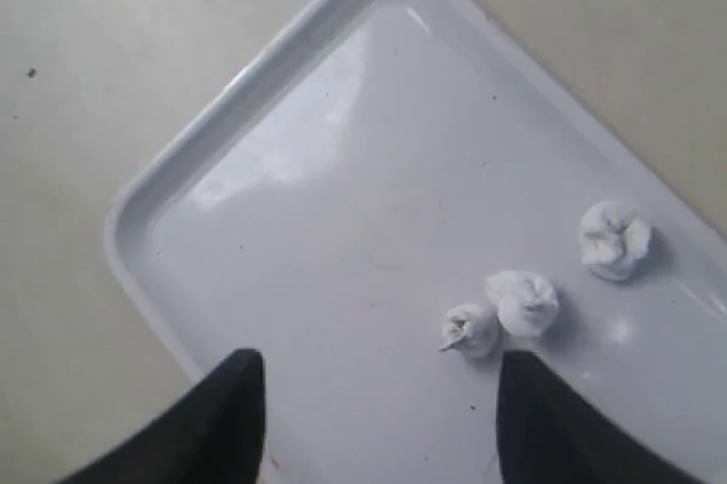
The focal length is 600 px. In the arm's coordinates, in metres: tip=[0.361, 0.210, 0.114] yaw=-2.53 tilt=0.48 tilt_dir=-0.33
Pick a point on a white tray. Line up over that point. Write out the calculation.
White tray: at (394, 156)
Spot straight below the gripper: (464, 326)
Offset right in the picture ≈ -0.032 m
Offset up in the picture ≈ 0.068 m
Picture right, in the arm's axes = (cos(yaw), sin(yaw)) = (cos(-2.53), sin(-2.53)) = (-0.819, -0.574)
Picture up, in the arm's axes = (-sin(yaw), cos(yaw)) = (0.574, -0.819)
Move = offset right × picture right + offset up × picture up = -0.032 × (-0.819, -0.574) + 0.068 × (0.574, -0.819) = (0.065, -0.037) m
Goal = tip + move = (0.361, 0.210) + (0.065, -0.037) = (0.426, 0.173) m
Distance to move = √(0.065² + (-0.037)²) = 0.075 m
Lined up before the move (within 0.02 m)? 0.075 ≥ 0.02, so no
